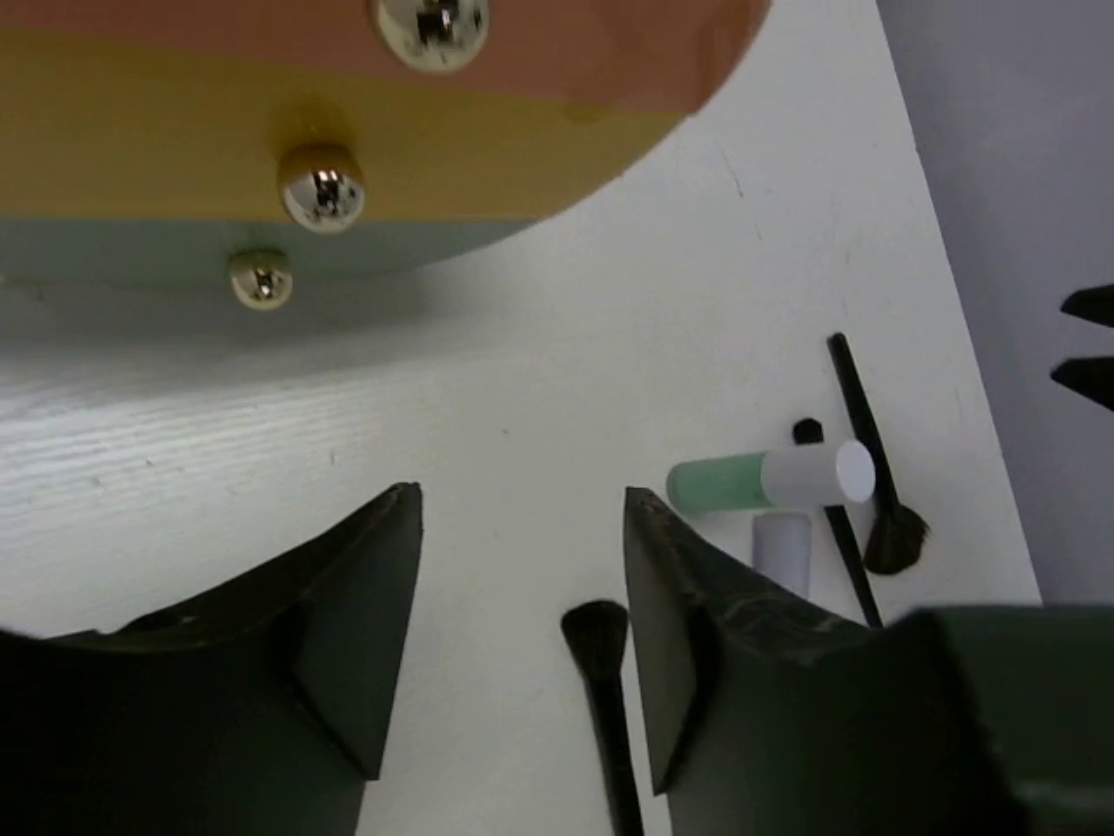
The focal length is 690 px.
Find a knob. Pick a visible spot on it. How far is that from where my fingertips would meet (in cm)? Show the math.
Where the fingertips would meet: pixel (519, 501), depth ≈ 14.9 cm
Knob: pixel (319, 175), depth ≈ 17.4 cm
Ahead = object depth - fingertip depth = 17.4 - 14.9 = 2.5 cm
Right of the fingertips ≈ -5.2 cm
Down from the fingertips ≈ -8.0 cm
Total distance = √(ahead² + right² + down²) = √(2.5² + (-5.2)² + (-8.0)²) = 9.9 cm
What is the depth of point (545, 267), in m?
0.385
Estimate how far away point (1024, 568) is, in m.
0.639
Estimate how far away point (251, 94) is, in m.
0.150
